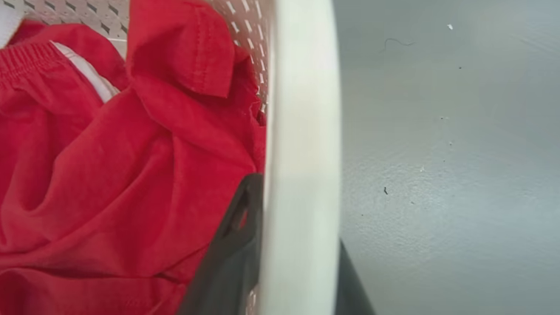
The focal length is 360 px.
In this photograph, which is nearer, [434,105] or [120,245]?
[120,245]

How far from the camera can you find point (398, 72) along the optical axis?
0.709 feet

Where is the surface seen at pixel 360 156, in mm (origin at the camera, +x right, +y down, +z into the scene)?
(47, -1, 210)

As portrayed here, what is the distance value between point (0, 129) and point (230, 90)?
99 mm

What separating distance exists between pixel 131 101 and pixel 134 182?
0.037 m

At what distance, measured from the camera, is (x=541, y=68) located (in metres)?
0.208

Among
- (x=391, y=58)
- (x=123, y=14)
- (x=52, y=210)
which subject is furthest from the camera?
(x=391, y=58)

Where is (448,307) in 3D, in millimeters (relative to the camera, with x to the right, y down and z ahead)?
(94, 84, 193)

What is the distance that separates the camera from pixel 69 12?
18.7cm

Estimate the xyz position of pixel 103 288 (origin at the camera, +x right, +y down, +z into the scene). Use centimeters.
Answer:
(-7.3, 5.4, 14.8)

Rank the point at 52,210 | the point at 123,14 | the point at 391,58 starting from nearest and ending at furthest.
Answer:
the point at 52,210, the point at 123,14, the point at 391,58

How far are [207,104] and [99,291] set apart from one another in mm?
91

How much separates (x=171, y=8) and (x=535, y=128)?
7.99 inches

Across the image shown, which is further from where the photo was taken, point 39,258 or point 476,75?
point 476,75

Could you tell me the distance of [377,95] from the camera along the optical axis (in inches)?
8.47

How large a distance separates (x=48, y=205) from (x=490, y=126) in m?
0.224

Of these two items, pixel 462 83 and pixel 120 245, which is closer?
pixel 120 245

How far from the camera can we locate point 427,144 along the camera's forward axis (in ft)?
0.685

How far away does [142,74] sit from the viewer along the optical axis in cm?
14.4

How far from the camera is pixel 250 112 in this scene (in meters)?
0.166

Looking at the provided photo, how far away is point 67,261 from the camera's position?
0.478ft

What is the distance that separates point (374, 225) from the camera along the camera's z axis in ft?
0.667

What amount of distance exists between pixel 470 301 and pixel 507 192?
0.065 metres
